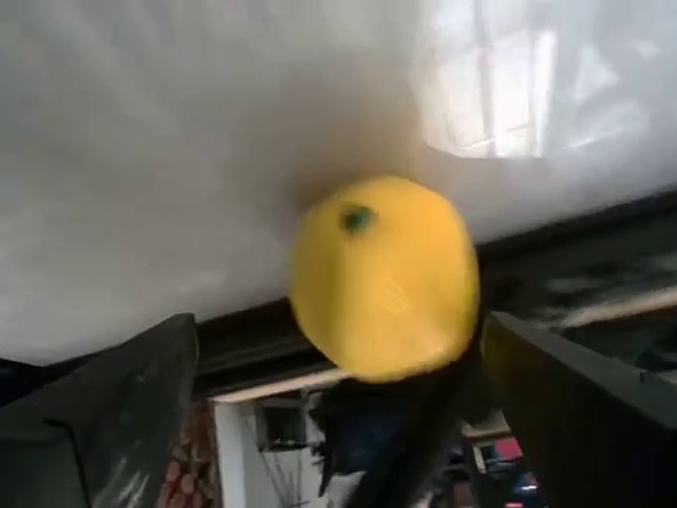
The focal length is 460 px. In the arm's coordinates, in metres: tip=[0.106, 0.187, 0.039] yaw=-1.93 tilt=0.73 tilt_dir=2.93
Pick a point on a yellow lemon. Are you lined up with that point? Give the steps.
Yellow lemon: at (385, 275)
Where the gripper would land, going straight down: (310, 161)
Offset right in the picture ~ 0.013 m
Offset up in the picture ~ 0.005 m, ignoring height (the point only appears below the landing spot because of the viewpoint)
Picture right, in the arm's axes = (cos(yaw), sin(yaw)) = (cos(-1.93), sin(-1.93)) = (-0.352, -0.936)
Picture up, in the arm's axes = (-sin(yaw), cos(yaw)) = (0.936, -0.352)
Move = offset right * picture right + offset up * picture up = 0.013 * (-0.352, -0.936) + 0.005 * (0.936, -0.352) = (0.000, -0.014) m
Target = tip + move = (0.106, 0.187) + (0.000, -0.014) = (0.106, 0.173) m
Distance to move = sqrt(0.000**2 + (-0.014)**2) = 0.014 m
Lined up (within 0.02 m)? 0.014 < 0.02, so yes
